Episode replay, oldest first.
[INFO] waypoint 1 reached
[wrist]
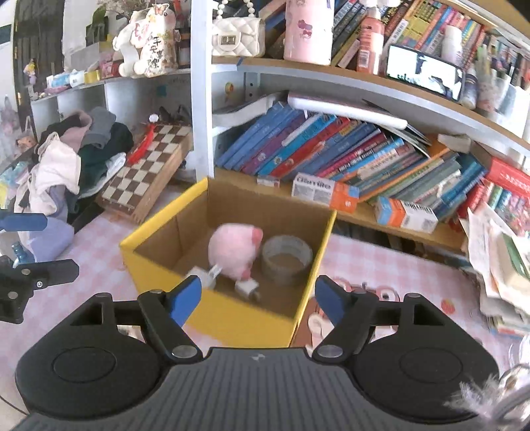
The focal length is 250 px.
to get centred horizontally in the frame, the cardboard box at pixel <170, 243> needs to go right.
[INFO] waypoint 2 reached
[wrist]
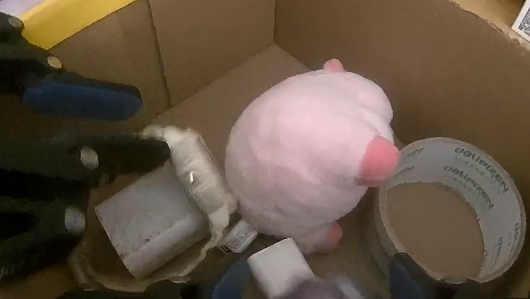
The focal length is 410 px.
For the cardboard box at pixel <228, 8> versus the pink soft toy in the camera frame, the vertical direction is up.
